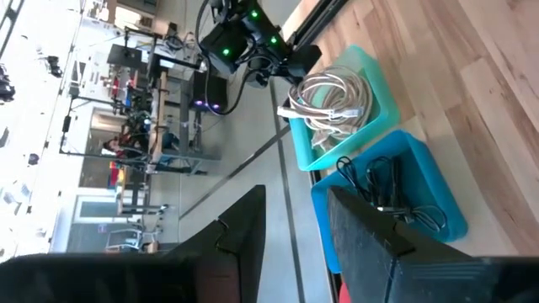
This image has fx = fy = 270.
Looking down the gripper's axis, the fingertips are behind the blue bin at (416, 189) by 33.0 cm.
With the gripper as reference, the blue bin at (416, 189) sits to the right.
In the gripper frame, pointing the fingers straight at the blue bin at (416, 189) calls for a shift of 24.2 cm right and 16.6 cm down.
